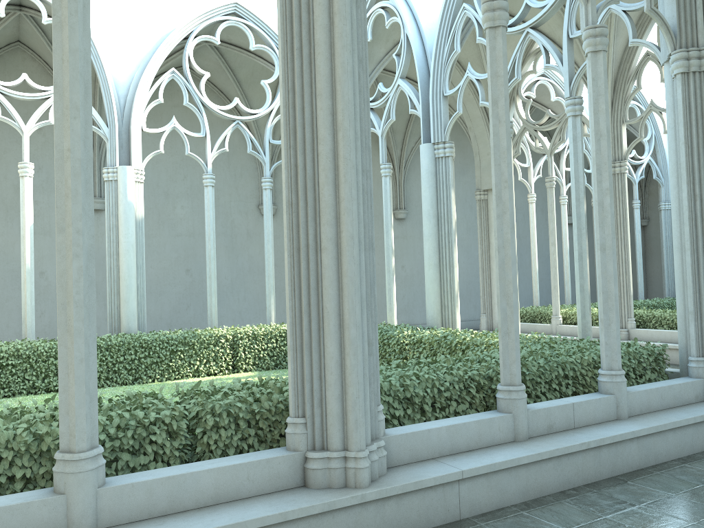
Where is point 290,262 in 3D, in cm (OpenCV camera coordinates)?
(-42, -1, 415)

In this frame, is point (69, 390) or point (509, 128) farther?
point (509, 128)

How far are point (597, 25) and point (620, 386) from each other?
3.39m

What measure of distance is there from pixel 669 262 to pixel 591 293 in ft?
15.0

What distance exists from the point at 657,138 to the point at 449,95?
1293 centimetres

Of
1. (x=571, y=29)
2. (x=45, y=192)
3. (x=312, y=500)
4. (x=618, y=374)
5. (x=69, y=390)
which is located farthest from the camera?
(x=45, y=192)

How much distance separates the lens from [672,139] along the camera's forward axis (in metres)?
6.80

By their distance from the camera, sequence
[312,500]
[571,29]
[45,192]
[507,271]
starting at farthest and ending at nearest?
[45,192]
[571,29]
[507,271]
[312,500]

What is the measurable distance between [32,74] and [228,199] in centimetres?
560

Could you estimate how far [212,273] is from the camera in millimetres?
12444

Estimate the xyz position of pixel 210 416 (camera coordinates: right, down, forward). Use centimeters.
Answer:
(-96, 104, 415)

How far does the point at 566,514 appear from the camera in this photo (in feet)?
14.2

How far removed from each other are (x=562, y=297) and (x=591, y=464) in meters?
19.5

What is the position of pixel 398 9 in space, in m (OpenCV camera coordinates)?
(0.87, -4.76, 11.42)

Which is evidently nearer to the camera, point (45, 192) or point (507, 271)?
point (507, 271)

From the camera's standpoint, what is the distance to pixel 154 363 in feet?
35.9

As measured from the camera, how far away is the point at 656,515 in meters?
4.25

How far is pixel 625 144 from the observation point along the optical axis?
12.7 m

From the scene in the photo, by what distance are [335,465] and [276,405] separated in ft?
2.93

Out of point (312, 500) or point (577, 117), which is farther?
point (577, 117)

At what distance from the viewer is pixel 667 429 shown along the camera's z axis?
5435 mm

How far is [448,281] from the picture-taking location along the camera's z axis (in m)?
10.3

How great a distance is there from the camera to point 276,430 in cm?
440
